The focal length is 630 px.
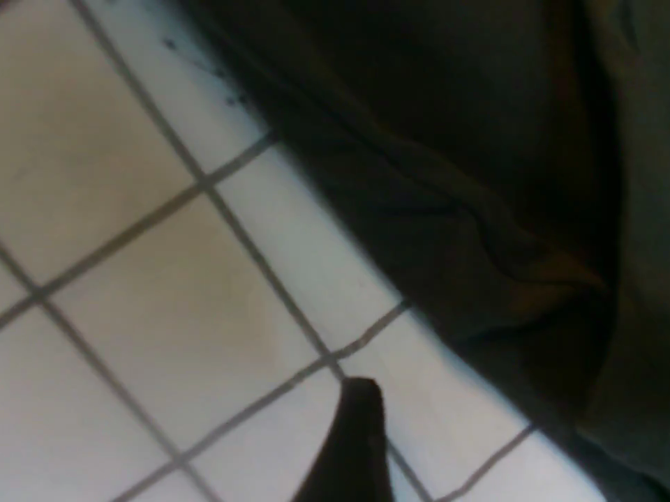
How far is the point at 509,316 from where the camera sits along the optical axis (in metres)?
0.145

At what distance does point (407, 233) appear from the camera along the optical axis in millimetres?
139

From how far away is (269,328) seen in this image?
14.2 cm

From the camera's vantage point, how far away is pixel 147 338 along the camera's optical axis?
13.7cm

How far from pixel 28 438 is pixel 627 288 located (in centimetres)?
13.2

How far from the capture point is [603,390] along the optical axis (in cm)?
13.9

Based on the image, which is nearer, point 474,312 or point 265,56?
point 265,56

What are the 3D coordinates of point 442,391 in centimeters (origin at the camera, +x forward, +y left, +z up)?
(15.5, -2.6, -3.4)

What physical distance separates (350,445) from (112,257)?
7.0 cm

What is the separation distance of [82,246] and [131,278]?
12 millimetres

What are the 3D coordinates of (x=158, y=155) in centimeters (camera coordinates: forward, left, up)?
(13.0, 3.6, 2.0)

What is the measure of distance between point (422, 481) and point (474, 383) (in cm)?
2.8

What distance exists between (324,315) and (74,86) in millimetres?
71

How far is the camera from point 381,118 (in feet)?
0.439

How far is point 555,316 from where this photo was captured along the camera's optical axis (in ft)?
0.484

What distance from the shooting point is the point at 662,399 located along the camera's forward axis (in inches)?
5.40

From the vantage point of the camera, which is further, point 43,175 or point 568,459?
point 568,459

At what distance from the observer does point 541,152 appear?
0.463ft

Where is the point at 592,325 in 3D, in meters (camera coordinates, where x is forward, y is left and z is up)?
(0.149, -0.060, -0.018)

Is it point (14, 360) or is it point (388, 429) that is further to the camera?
point (388, 429)

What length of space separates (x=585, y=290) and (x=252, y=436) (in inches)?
3.29
